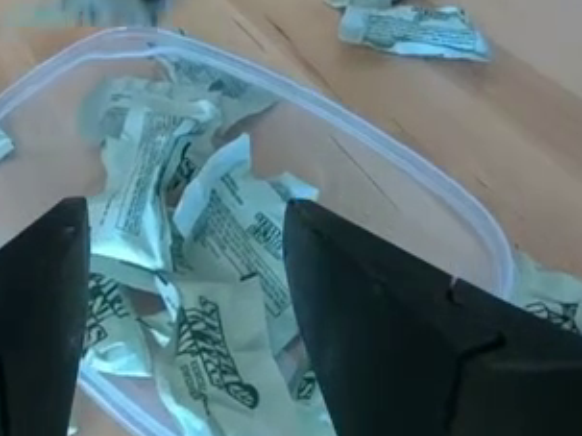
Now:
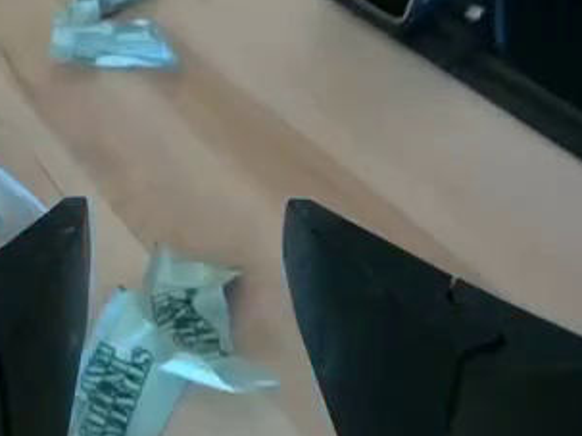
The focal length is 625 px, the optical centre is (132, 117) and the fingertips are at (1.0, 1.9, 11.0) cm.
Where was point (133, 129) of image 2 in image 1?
[446, 121]
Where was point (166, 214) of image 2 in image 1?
[507, 213]
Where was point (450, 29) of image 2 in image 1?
out of view
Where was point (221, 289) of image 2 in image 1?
out of view
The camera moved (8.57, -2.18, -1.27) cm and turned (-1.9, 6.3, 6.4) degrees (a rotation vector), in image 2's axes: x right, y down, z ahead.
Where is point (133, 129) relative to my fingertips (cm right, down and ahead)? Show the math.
In image 1: (446, 121)
Lens distortion: small
With the camera's turn undone = (446, 121) rotated by (1.9, -6.3, -6.4) degrees = (362, 71)
Shift in x = 362 − 133 = 229 px
Pixels from centre = 362 − 132 = 230 px
Depth = (focal length × move right − pixels from centre × move ahead) / shift = (625 × 8.57 − 230 × (-1.27)) / 229 = (5356.25 − (-292.1)) / 229 = 5648.35 / 229 = 24.7 cm
Right of the camera = (x − centre x) × depth / focal length = (133 − 132) × 24.7 / 625 = 0.0 cm
Down from the camera = (y − centre y) × depth / focal length = (129 − 117) × 24.7 / 625 = 0.5 cm
From the fingertips = (right, down, depth) − fingertips = (0.0, 0.5, 24.7) − (1.0, 1.9, 11.0) = (-1.0, -1.4, 13.7) cm
Between the fingers? no
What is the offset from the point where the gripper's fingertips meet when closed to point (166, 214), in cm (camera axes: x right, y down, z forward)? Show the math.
In image 1: (507, 213)
Lens distortion: small
With the camera's turn undone = (507, 213) rotated by (1.9, -6.3, -6.4) degrees = (425, 151)
Shift in x = 425 − 166 = 259 px
Pixels from centre = 425 − 132 = 293 px
Depth = (focal length × move right − pixels from centre × move ahead) / shift = (625 × 8.57 − 293 × (-1.27)) / 259 = (5356.25 − (-372.11)) / 259 = 5728.36 / 259 = 22.1 cm
Right of the camera = (x − centre x) × depth / focal length = (166 − 132) × 22.1 / 625 = 1.2 cm
Down from the camera = (y − centre y) × depth / focal length = (214 − 117) × 22.1 / 625 = 3.4 cm
From the fingertips = (right, down, depth) − fingertips = (1.2, 3.4, 22.1) − (1.0, 1.9, 11.0) = (0.2, 1.5, 11.1) cm
Between the fingers? no
